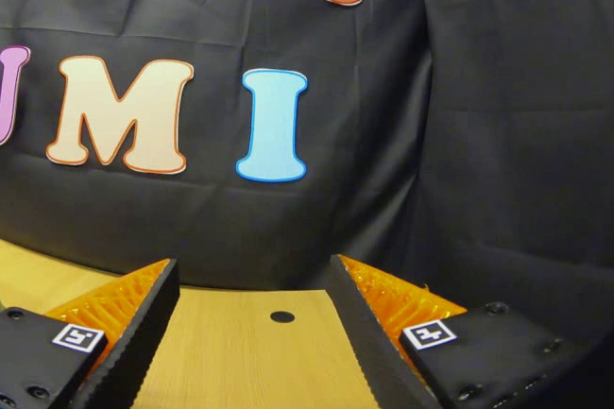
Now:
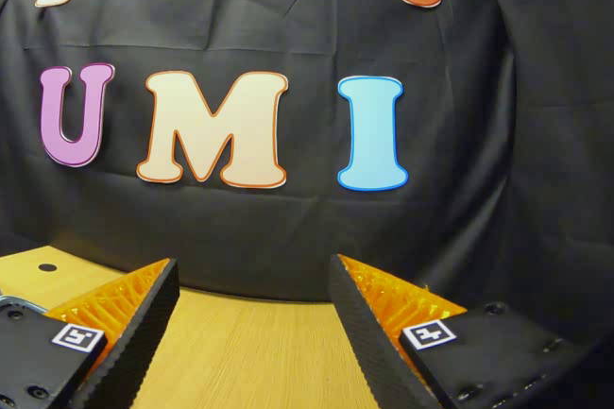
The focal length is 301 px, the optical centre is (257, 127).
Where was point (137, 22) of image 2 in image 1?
[60, 6]
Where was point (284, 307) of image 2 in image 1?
[187, 292]
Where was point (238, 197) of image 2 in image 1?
[139, 182]
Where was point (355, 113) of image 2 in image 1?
[257, 105]
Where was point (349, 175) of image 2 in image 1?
[247, 165]
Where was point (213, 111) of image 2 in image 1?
[119, 97]
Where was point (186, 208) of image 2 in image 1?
[91, 191]
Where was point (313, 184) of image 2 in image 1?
[212, 172]
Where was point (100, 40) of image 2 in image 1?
[23, 22]
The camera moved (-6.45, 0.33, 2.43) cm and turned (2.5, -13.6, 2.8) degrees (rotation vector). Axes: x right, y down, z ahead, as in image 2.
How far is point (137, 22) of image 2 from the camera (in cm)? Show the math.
Same point in image 1: (60, 6)
Lens distortion: too large to triangulate
Depth ~ 75.8 cm
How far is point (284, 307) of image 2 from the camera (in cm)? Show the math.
Same point in image 1: (187, 292)
Lens distortion: too large to triangulate
Depth ~ 60.6 cm
